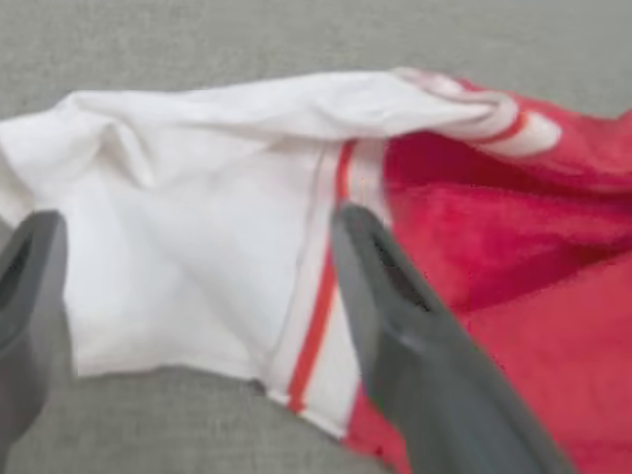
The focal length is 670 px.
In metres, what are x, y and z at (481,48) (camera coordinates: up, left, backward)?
(0.088, -0.076, -0.318)

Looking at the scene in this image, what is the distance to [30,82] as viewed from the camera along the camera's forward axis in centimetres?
22.4

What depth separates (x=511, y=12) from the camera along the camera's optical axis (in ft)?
1.133

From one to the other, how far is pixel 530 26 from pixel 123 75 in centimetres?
21.1

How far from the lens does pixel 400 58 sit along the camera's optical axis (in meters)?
0.293

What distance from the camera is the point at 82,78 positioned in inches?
9.09

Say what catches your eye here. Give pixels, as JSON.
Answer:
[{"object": "white sleeve", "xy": [180, 283]}]

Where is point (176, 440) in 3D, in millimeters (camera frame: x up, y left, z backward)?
(-50, 35, -175)

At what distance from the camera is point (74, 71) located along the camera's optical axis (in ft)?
0.764

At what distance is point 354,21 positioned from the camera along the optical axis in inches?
11.84

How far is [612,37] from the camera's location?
14.18 inches

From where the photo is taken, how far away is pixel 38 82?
22.5 centimetres
